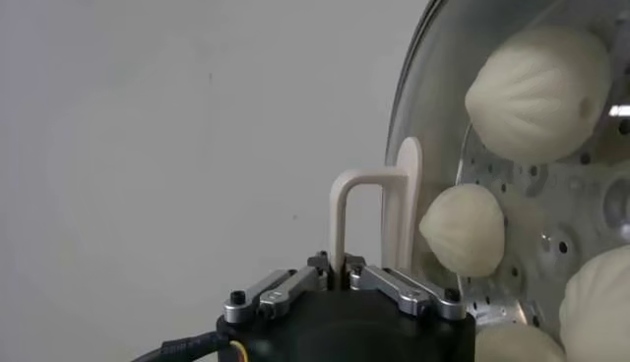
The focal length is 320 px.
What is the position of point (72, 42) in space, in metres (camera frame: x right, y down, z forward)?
(-0.367, -0.211, 0.478)

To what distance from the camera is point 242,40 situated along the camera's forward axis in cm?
48.2

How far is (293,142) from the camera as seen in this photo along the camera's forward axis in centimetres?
51.8

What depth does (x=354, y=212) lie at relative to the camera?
21.55 inches

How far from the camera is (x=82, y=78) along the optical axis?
49.0 centimetres

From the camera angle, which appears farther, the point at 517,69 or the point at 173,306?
the point at 173,306

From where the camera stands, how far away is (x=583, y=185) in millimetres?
171

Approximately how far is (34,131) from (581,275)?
0.68 metres

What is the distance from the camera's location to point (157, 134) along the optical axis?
1.675 feet

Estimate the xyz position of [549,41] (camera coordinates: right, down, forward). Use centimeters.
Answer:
(11.3, -6.9, 15.6)

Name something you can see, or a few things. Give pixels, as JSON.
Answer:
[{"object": "glass lid", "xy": [443, 58]}]

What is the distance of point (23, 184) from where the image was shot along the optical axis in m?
0.53

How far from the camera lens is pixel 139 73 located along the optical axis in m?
0.49

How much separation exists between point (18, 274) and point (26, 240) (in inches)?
2.71

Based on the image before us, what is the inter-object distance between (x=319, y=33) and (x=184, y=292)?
0.49m

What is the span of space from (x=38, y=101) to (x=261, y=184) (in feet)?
1.20

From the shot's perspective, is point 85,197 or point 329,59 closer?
point 329,59

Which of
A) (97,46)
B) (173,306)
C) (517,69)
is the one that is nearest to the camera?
(517,69)
